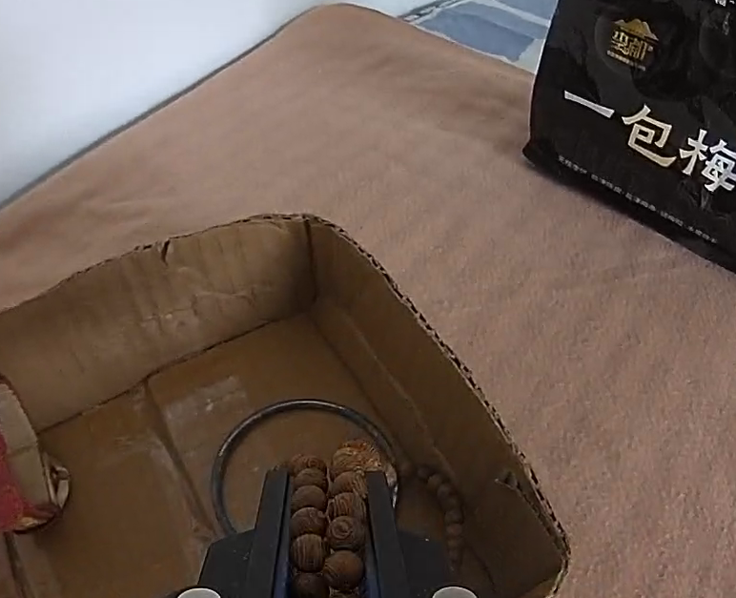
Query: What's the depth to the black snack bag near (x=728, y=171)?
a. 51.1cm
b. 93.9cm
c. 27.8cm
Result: c. 27.8cm
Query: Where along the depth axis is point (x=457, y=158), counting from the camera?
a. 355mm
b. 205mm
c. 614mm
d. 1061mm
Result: a. 355mm
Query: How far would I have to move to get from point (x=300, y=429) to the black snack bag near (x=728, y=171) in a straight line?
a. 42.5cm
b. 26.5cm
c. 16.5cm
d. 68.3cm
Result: b. 26.5cm
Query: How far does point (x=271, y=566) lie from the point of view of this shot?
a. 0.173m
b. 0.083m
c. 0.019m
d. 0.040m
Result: b. 0.083m
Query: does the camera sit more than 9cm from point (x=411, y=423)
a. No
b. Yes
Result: b. Yes
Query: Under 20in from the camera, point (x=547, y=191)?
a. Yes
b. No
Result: a. Yes
